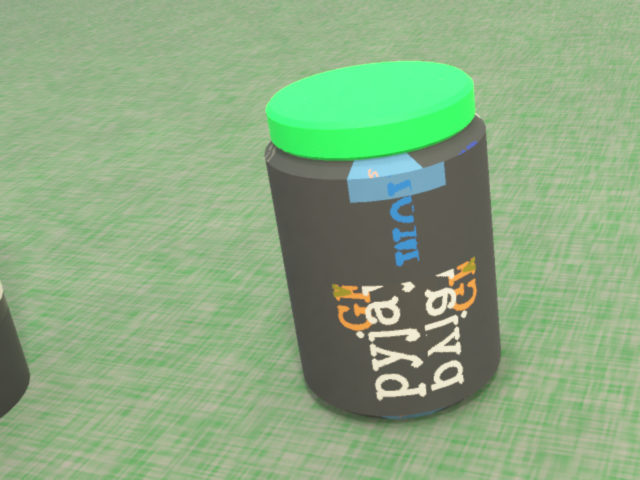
The jar at pixel (386, 235) lies at roughly thirteen inches from the camera.
When the surface at (387, 328) and the surface at (1, 205) are compared by camera distance, the farther is the surface at (1, 205).
Checking the surface at (432, 75) against the surface at (172, 354), the one with less depth is the surface at (432, 75).
The camera is separated from the surface at (409, 98) by thirteen inches.
Seen from the camera, the surface at (238, 136) lies at a depth of thirty inches.
Measured from the camera, the surface at (274, 158) is fourteen inches away.
A straight line from the jar at pixel (386, 235) to the surface at (274, 158) would be two inches long.
